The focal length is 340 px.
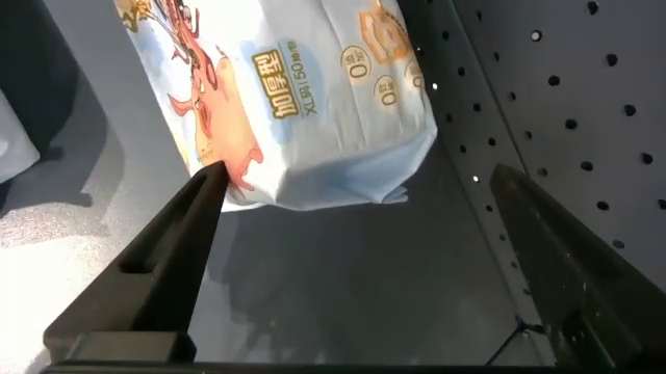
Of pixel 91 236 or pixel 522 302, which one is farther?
pixel 522 302

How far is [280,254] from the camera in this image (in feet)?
0.615

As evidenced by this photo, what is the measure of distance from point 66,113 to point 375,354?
20.5 centimetres

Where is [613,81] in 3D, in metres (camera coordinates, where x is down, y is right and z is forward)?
(-0.046, 0.122, 0.147)

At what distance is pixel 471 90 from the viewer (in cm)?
20.2

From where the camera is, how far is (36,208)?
14.5cm

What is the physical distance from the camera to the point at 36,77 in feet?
0.488

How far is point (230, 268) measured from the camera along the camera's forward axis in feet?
0.577

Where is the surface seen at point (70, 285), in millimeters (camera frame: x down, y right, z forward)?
(42, -113, 149)

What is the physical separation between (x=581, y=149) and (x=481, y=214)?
81 mm

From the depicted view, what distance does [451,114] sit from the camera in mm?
222

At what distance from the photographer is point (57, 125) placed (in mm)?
150

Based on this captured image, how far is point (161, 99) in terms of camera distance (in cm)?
15.5

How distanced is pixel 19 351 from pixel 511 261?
0.272m

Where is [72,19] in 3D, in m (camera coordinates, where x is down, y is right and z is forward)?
(-0.077, -0.118, 0.156)

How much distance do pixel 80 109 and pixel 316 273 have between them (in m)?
0.141

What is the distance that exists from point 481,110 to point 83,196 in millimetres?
211

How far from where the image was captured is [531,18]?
0.535 ft

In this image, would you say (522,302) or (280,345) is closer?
(280,345)

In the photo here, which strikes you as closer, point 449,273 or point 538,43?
point 538,43

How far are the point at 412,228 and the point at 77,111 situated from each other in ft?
0.628
